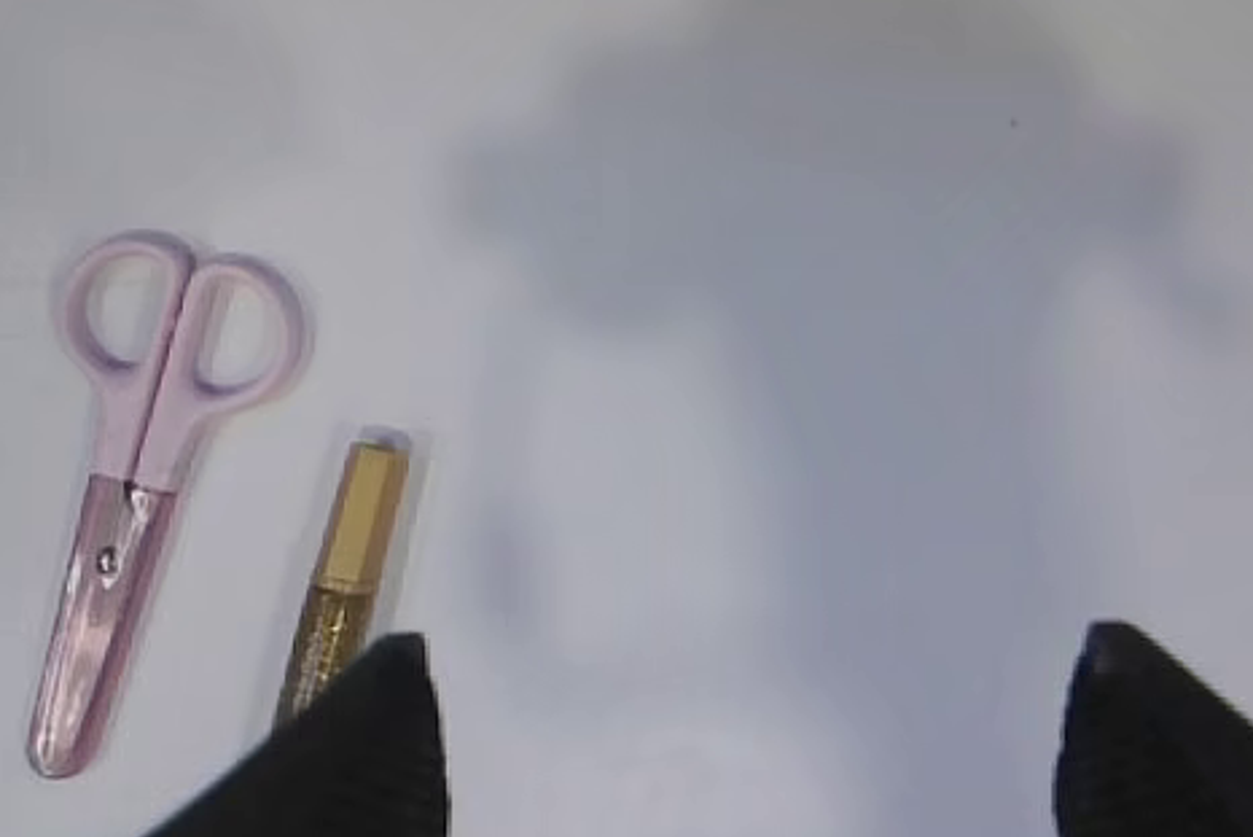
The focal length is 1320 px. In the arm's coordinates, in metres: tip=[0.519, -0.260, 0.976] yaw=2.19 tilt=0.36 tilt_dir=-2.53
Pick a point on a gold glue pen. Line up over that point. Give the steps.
Gold glue pen: at (345, 574)
Going straight down, the gripper lands at: (727, 442)
Error right in the image ≈ -0.084 m
Error up in the image ≈ -0.027 m
Image right, in the arm's axes = (cos(yaw), sin(yaw)) = (cos(2.19), sin(2.19)) = (-0.580, 0.814)
Image up, in the arm's axes = (-sin(yaw), cos(yaw)) = (-0.814, -0.580)
Move = error right × image right + error up × image up = -0.084 × (-0.580, 0.814) + (-0.027) × (-0.814, -0.580) = (0.071, -0.053) m
Target = tip + move = (0.519, -0.260) + (0.071, -0.053) = (0.590, -0.313) m
Distance to move = √(0.071² + (-0.053)²) = 0.089 m
Lined up to begin with (within 0.02 m)? 0.089 ≥ 0.02, so no
